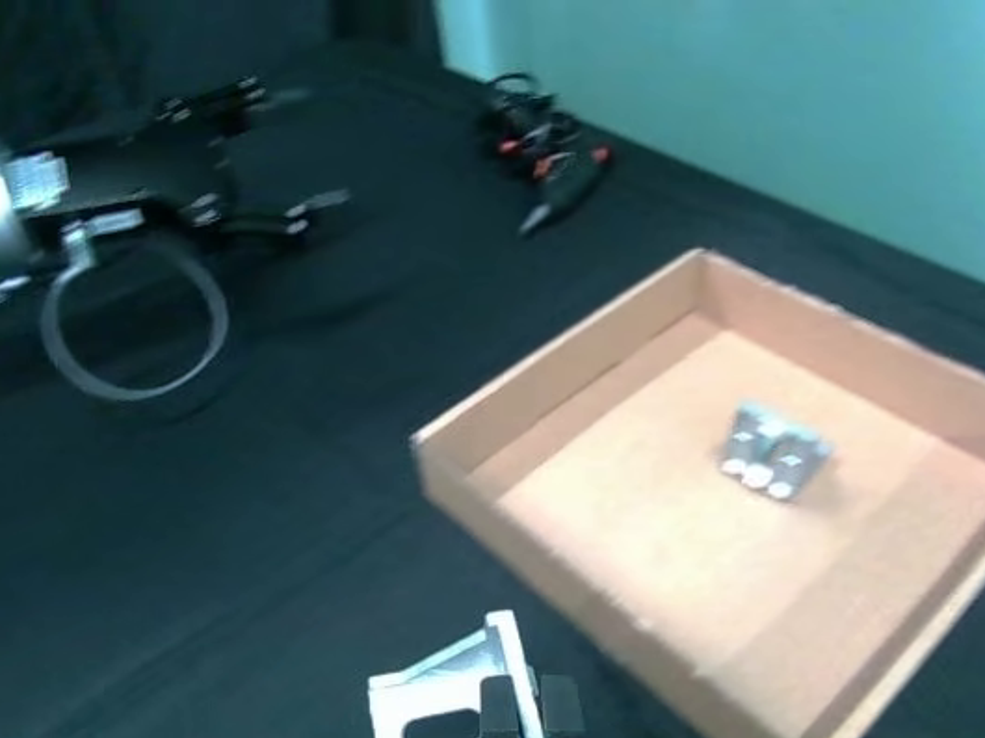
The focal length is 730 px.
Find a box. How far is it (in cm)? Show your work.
Location: (777, 621)
Edge pixels: (590, 317), (948, 631)
Apparent size = √((948 - 590)² + (631 - 317)²) = 476 px
Physical size ≈ 20.5 cm
Distance from the camera = focal length · physical size / apparent size = 730 · 20.5 / 476 = 31.4 cm
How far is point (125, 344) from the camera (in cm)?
44.4
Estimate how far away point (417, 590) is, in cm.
31.4
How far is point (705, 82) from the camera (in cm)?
81.7
